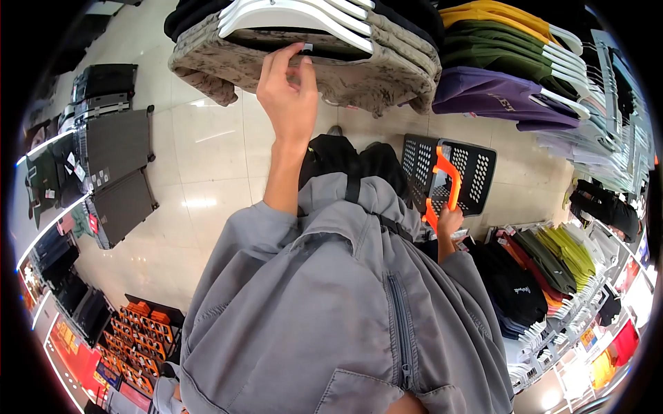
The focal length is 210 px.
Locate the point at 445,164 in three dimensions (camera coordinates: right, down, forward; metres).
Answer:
(0.356, -0.177, 0.630)

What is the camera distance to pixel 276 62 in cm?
18.0

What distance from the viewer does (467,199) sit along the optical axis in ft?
3.571

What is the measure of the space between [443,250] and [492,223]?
180.2 centimetres

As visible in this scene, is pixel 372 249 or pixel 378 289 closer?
pixel 378 289

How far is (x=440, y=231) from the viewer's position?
55.4cm

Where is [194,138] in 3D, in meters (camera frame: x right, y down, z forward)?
(-0.964, -0.524, 1.114)

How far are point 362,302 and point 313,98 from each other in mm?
237

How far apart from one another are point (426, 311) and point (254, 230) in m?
0.263

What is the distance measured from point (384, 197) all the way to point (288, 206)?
0.181 m

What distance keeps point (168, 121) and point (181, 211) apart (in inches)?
28.64

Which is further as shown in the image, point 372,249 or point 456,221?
point 456,221

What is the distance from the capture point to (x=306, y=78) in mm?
206

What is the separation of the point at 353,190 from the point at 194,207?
1505 mm

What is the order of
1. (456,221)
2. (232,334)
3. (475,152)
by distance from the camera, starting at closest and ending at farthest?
(232,334), (456,221), (475,152)

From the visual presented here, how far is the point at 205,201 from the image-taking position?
135.7 centimetres

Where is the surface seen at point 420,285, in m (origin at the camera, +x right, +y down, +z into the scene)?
(0.105, 0.088, 0.252)

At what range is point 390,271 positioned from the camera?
290 mm

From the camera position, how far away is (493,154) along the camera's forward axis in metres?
0.856

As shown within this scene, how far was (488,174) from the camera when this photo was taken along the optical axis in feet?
3.040

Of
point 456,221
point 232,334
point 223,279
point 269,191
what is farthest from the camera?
point 456,221

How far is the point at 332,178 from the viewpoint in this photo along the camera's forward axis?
1.208 ft
